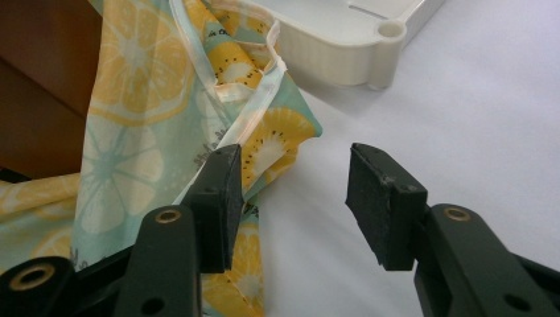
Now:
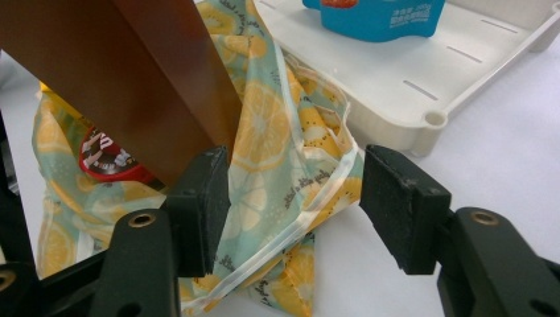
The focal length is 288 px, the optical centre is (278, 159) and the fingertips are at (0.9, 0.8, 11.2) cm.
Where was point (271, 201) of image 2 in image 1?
[170, 166]
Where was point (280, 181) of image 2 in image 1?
[183, 136]
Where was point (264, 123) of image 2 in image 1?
[144, 52]
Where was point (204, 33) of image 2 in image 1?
out of view
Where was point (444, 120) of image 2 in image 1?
[402, 30]
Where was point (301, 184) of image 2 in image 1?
[220, 138]
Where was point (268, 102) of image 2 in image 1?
[147, 22]
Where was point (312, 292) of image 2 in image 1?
[260, 284]
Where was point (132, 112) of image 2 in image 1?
out of view
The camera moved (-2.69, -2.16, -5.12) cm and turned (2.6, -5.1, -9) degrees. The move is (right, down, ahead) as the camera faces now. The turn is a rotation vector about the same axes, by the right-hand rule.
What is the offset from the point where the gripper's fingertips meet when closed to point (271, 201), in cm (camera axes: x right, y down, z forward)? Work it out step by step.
Same point in image 1: (170, 166)
Lens distortion: small
Without the rotation = (170, 166) rotated by (-2.6, 5.1, 9) degrees = (197, 164)
Parallax in x = 197 − 271 = -74 px
Pixels from centre = 197 − 278 = -81 px
Depth = (focal length × move right − pixels from centre × move ahead) ÷ parallax = (288 × (-2.69) − (-81) × (-5.12)) ÷ (-74) = (-774.72 − 414.72) ÷ (-74) = -1189.44 ÷ (-74) = 16.1 cm
Right of the camera = (x − centre x) × depth ÷ focal length = (271 − 278) × 16.1 ÷ 288 = -0.4 cm
Down from the camera = (y − centre y) × depth ÷ focal length = (201 − 159) × 16.1 ÷ 288 = 2.3 cm
Offset = (right, down, depth) − fingertips = (-0.4, 2.3, 16.1) − (0.9, 0.8, 11.2) = (-1.3, 1.5, 4.9) cm
Between the fingers? no
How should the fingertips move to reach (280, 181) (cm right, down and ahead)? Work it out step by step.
Same point in image 1: (183, 136)
Lens distortion: small
Without the rotation = (183, 136) rotated by (-2.6, 5.1, 9) degrees = (214, 137)
Parallax in x = 214 − 280 = -66 px
Pixels from centre = 214 − 278 = -64 px
Depth = (focal length × move right − pixels from centre × move ahead) ÷ parallax = (288 × (-2.69) − (-64) × (-5.12)) ÷ (-66) = (-774.72 − 327.68) ÷ (-66) = -1102.4 ÷ (-66) = 16.7 cm
Right of the camera = (x − centre x) × depth ÷ focal length = (280 − 278) × 16.7 ÷ 288 = 0.1 cm
Down from the camera = (y − centre y) × depth ÷ focal length = (181 − 159) × 16.7 ÷ 288 = 1.3 cm
Offset = (right, down, depth) − fingertips = (0.1, 1.3, 16.7) − (0.9, 0.8, 11.2) = (-0.8, 0.5, 5.5) cm
Between the fingers? no
